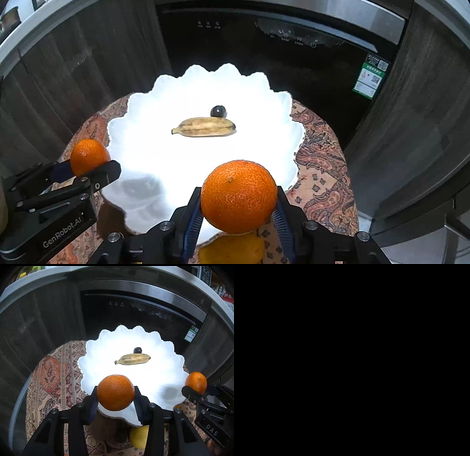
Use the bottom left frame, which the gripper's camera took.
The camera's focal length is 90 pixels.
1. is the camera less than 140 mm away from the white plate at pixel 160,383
No
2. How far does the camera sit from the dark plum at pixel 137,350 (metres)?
0.274 m
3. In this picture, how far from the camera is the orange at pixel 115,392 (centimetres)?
8.8 cm
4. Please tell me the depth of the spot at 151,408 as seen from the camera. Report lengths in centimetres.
7.0 cm
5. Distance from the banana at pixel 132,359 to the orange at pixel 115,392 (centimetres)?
17.3 cm
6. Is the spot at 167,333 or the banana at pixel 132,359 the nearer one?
The banana at pixel 132,359
